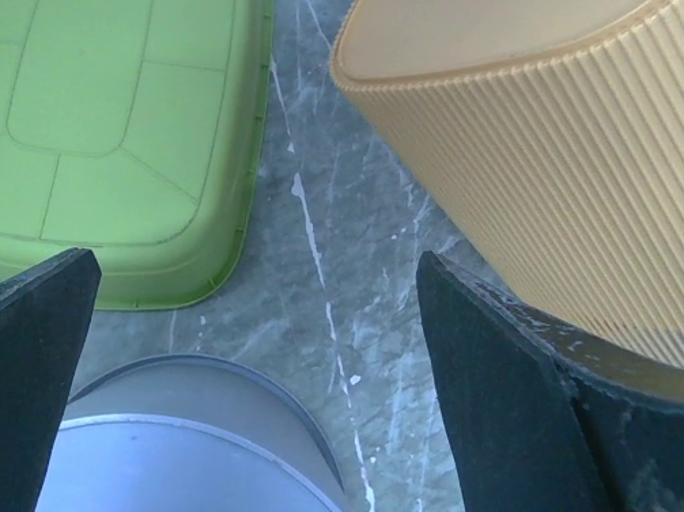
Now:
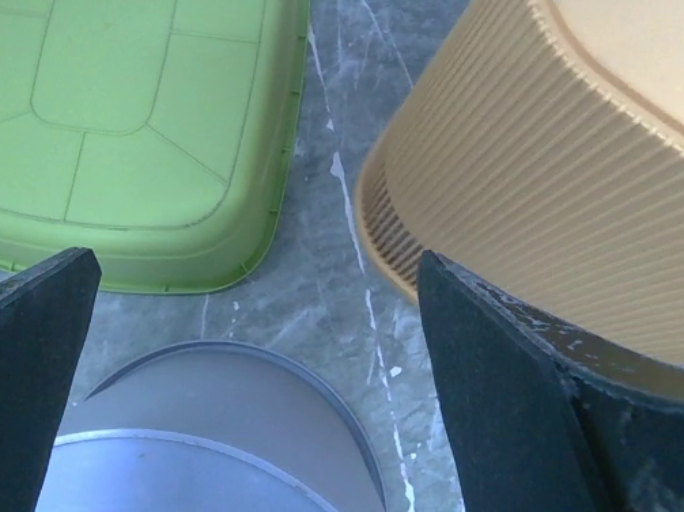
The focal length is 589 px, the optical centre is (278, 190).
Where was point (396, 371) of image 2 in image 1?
[355, 379]
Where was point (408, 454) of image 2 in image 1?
[368, 458]
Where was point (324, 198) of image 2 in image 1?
[285, 217]
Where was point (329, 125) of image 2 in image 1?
[290, 148]
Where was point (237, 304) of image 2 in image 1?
[204, 319]
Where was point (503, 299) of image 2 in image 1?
on the gripper
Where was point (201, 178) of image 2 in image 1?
[172, 197]
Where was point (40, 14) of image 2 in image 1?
[15, 40]
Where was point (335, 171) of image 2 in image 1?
[295, 191]
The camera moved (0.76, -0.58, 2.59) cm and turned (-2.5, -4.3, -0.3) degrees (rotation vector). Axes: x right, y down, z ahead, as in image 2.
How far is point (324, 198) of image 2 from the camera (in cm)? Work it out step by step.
Same point in image 1: (285, 217)
Lens distortion: small
Corrected for the turn = (285, 217) rotated by (2.5, 4.3, 0.3) degrees = (329, 191)
Disparity in y = 191 - 198 = -7 px, too small to triangulate
Depth ≈ 47.2 cm
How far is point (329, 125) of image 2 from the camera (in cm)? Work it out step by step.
Same point in image 1: (290, 148)
Lens distortion: small
Corrected for the turn = (290, 148) rotated by (2.5, 4.3, 0.3) degrees = (335, 122)
Disparity in x = 335 - 329 = 6 px, too small to triangulate
Depth ≈ 48.8 cm
